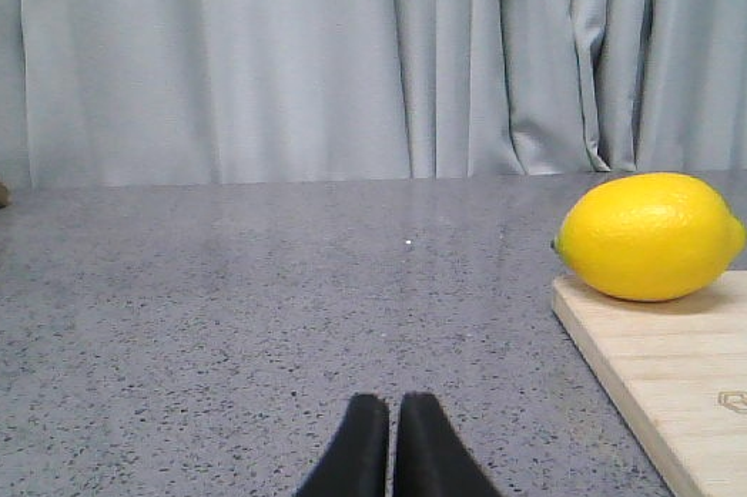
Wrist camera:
The span of the lemon from edge to edge is 0.075 metres.
The depth of the lemon is 0.343 metres.
